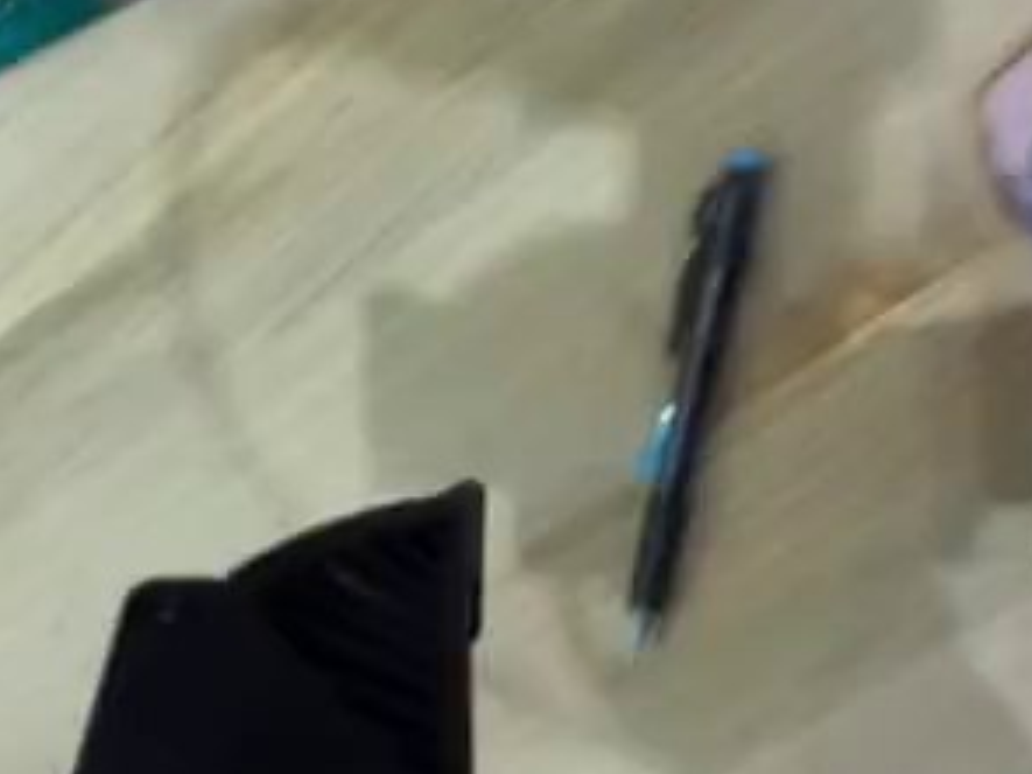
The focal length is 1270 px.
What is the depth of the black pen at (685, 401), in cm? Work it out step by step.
True size ~ 13.5 cm
Edges: (633, 626), (743, 152)
Apparent size = sqrt((743 - 633)**2 + (626 - 152)**2) = 487 px
Distance = focal length * true size / apparent size = 1270 * 13.5 / 487 = 35.2 cm
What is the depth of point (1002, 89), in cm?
32.5
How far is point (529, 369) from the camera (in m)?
0.360
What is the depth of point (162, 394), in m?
0.372
